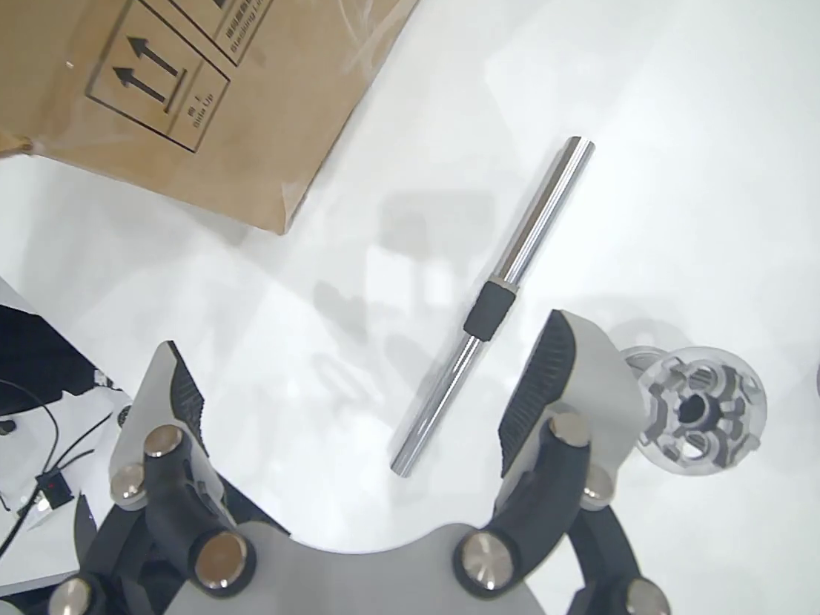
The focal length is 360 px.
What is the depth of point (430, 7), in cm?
21.6
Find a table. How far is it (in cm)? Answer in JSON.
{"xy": [649, 41], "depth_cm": 18.4}
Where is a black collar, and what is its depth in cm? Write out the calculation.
Position in the image: (491, 310)
Edge pixels: (474, 338), (504, 282)
Span in pixels = √((504 - 474)² + (338 - 282)²) = 64 px
Real span ≈ 3.6 cm
Distance from the camera = focal length · real span / span in pixels = 360 · 3.6 / 64 = 20.2 cm
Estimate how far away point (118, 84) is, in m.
0.110
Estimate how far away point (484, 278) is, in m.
0.220
